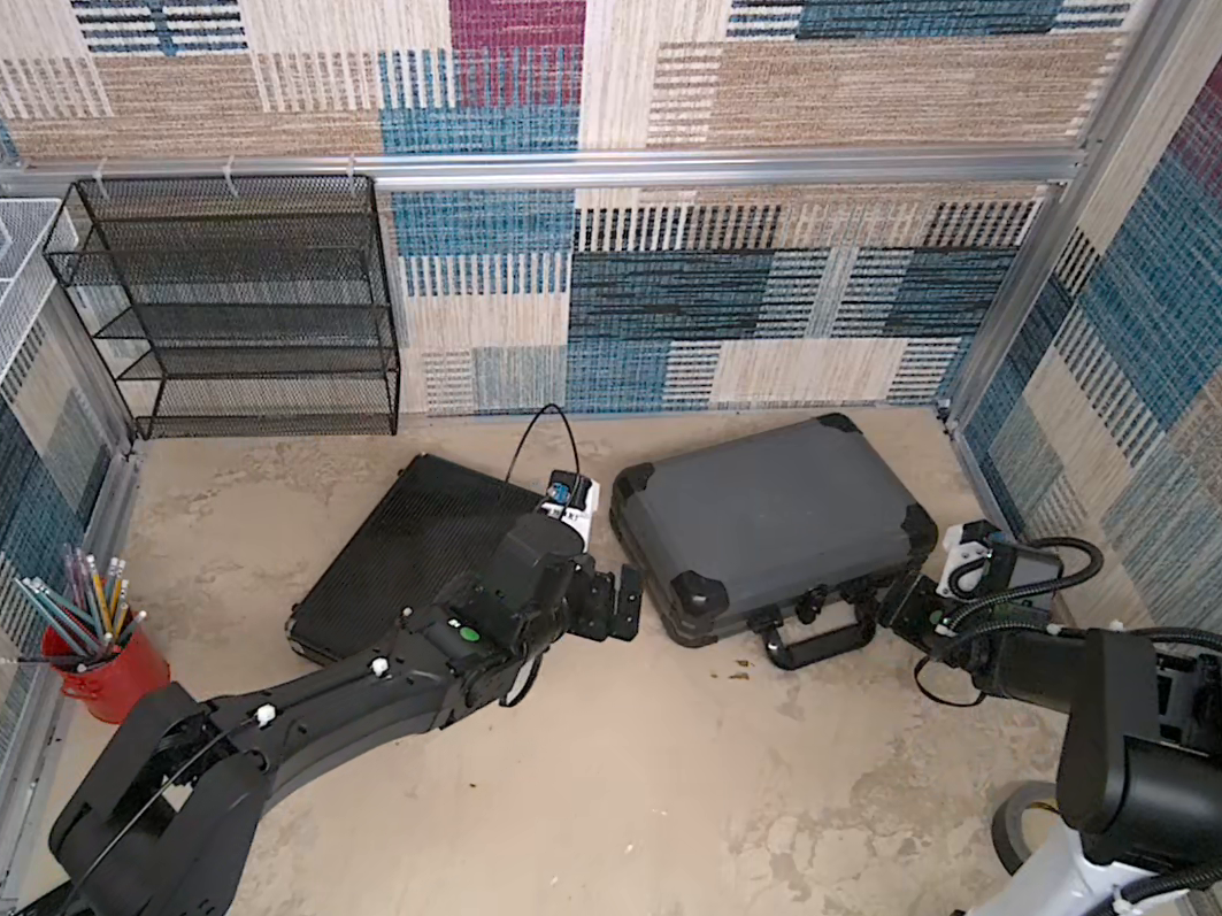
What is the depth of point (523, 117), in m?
0.929
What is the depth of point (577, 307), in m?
1.137
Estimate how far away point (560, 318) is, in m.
1.140
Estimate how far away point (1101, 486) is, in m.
0.976
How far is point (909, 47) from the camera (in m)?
0.880
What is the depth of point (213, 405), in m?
1.239
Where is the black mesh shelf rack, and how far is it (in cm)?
(210, 306), 111.3 cm
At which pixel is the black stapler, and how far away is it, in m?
(75, 906), 0.797 m
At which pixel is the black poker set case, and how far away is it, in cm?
(387, 561), 102.5 cm
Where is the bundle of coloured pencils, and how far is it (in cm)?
(105, 621), 90.2 cm
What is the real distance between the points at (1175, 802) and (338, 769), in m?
0.487
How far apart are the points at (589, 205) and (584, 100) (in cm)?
12.9
